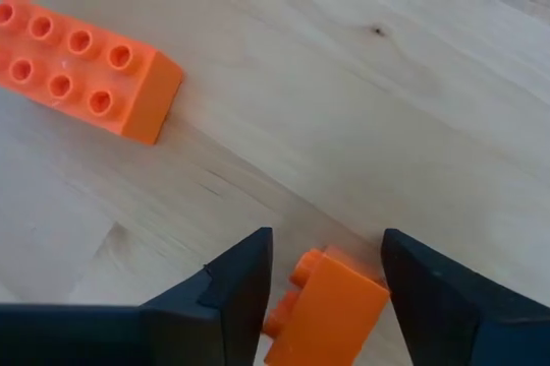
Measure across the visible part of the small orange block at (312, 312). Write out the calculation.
True span ≈ 2.4 cm
Endpoints: (284, 297), (365, 342)
Apparent span = √((365 - 284)² + (342 - 297)²) = 93 px
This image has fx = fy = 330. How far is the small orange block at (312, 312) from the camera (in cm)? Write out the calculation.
Depth = focal length · true span / apparent span = 330 · 2.4 / 93 = 8.5 cm
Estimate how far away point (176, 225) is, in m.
0.117
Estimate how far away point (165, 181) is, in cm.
11.8
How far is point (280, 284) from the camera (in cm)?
11.1
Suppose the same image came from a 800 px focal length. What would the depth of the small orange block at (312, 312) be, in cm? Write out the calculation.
Depth = focal length · true span / apparent span = 800 · 2.4 / 93 = 20.6 cm
